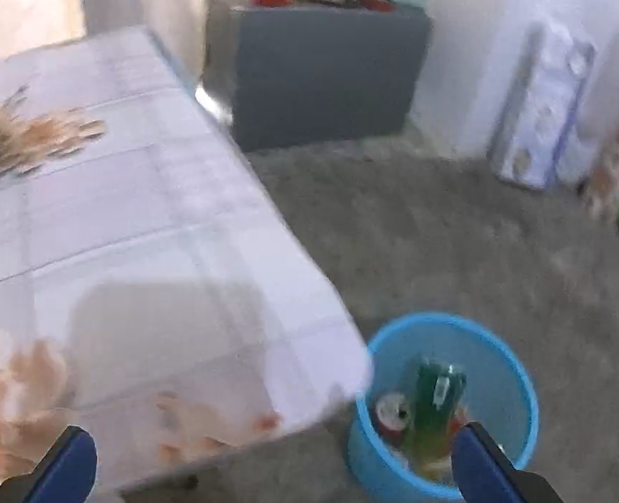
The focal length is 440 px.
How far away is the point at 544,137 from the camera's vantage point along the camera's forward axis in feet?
3.735

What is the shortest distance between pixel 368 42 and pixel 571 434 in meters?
0.996

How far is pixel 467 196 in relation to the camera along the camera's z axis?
1.140 meters

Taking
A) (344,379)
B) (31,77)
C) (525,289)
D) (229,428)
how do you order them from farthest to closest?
1. (525,289)
2. (31,77)
3. (344,379)
4. (229,428)

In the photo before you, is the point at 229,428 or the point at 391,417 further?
the point at 391,417

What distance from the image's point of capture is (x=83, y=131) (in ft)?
1.039

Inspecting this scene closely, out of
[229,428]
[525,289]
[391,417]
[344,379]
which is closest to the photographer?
[229,428]

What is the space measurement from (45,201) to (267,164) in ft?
2.836

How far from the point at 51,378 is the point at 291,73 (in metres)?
0.989

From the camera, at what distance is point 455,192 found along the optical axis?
1143 millimetres

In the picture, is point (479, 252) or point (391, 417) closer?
point (391, 417)

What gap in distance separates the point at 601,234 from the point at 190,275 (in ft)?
4.450

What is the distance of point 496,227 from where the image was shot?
3.500 feet

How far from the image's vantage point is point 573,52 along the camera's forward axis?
98.4 cm

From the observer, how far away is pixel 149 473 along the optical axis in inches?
5.95

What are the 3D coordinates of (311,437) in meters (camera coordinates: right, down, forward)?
(0.006, 0.282, 0.632)

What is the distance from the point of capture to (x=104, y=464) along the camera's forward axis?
14.9 centimetres

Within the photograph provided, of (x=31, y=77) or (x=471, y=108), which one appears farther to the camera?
(x=471, y=108)

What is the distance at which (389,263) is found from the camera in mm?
913

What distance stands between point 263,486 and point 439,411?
273 millimetres

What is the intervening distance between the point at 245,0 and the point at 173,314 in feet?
3.088

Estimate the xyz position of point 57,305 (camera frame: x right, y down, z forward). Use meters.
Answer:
(-0.127, 0.025, 0.198)

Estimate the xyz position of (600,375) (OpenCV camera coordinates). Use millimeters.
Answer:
(647, 245, 794)
